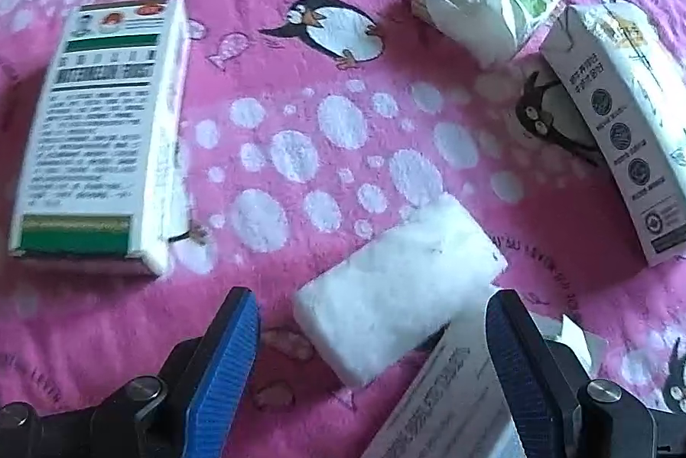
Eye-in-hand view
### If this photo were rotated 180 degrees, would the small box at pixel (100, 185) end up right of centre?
Yes.

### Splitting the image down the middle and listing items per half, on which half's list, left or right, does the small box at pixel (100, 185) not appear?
Right.

